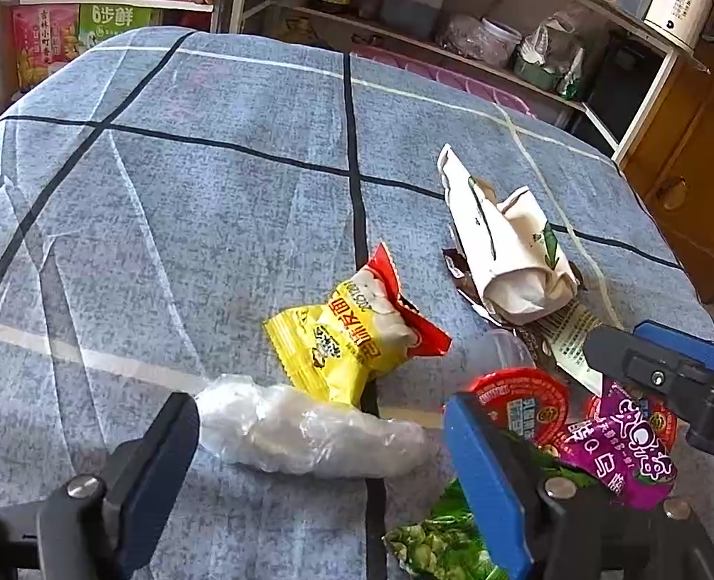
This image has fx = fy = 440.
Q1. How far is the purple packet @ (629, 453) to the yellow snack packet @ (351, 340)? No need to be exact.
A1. Approx. 113 millimetres

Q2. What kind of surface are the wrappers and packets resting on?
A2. They are resting on a greyish-blue cloth patterned with dark and pale crossing lines.

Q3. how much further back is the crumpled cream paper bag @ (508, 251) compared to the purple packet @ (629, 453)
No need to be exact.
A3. Approx. 38 millimetres

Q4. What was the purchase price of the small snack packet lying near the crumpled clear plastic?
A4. The purchase price cannot be determined from the photo.

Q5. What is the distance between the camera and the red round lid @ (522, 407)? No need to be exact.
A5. Approx. 141 millimetres

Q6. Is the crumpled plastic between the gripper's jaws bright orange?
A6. No, it is whitish and translucent.

